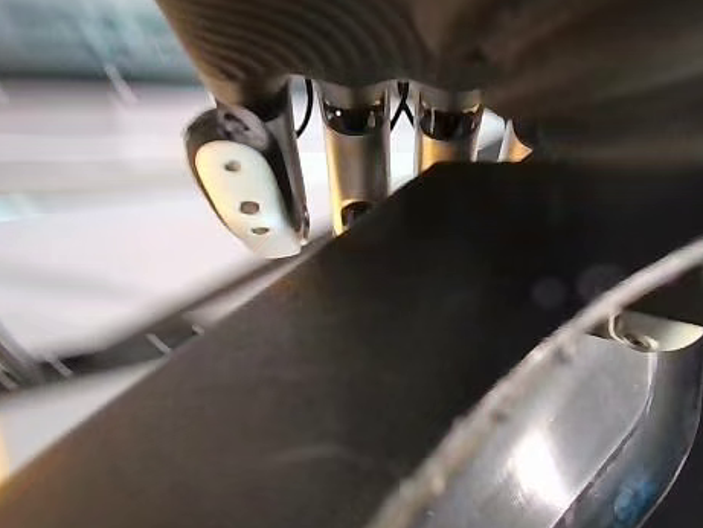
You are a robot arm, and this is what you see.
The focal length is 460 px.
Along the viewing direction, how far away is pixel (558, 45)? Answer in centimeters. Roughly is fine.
5
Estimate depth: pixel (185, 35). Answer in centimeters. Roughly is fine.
8
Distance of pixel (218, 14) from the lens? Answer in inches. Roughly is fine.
3
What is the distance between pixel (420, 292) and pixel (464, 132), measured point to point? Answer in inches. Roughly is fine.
2
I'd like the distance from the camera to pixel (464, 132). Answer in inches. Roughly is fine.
4
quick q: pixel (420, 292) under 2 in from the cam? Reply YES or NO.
NO.
